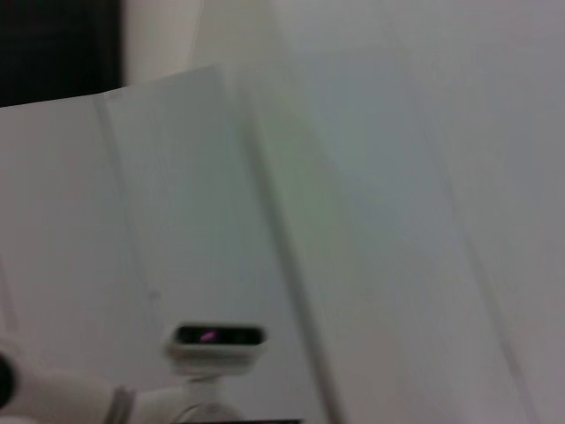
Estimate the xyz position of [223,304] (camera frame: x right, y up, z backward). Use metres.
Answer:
(-0.167, -0.234, -1.383)

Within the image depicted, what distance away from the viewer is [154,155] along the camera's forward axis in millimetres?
1461

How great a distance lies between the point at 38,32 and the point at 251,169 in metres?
2.441

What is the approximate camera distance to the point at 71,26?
3.115 m

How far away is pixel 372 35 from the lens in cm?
81.4

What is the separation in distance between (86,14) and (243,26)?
2.065m

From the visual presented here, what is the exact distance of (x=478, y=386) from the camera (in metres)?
0.787

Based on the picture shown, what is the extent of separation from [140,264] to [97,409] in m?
0.883

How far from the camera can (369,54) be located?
0.832 m

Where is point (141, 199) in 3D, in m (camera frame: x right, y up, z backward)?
(-0.394, 0.040, -1.440)

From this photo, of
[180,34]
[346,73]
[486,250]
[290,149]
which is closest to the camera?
[486,250]

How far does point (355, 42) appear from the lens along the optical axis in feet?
2.822

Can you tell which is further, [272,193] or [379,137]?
[272,193]

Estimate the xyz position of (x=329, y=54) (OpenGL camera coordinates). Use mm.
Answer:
(73, 280, -939)

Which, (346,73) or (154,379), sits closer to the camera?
(346,73)

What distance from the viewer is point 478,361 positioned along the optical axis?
77.6cm

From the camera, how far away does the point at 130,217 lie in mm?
1430

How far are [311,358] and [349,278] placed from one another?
36.4cm

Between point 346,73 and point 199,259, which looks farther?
point 199,259

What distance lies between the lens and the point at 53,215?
1.419 meters

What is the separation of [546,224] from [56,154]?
4.118 feet

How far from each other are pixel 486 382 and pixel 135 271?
0.937 meters

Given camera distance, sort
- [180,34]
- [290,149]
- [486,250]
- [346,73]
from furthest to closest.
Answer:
[180,34], [290,149], [346,73], [486,250]
